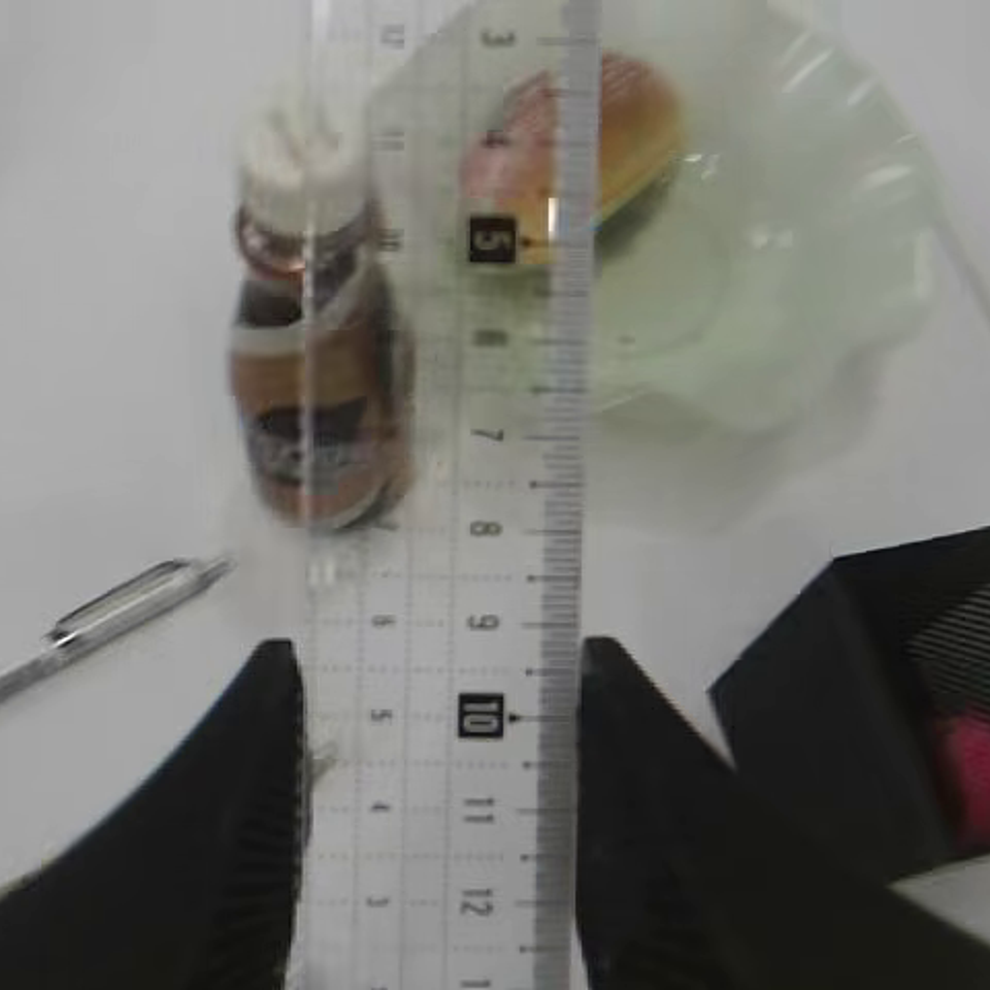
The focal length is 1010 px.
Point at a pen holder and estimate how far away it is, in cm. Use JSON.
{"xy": [947, 679], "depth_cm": 32.3}
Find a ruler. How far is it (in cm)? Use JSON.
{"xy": [440, 644], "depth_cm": 10.8}
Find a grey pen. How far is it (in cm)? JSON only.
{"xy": [174, 582], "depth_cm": 34.4}
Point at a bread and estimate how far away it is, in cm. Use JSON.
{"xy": [508, 174], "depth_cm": 10.7}
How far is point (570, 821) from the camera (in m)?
0.11
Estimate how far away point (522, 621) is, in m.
0.11
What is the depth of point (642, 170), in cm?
40.6
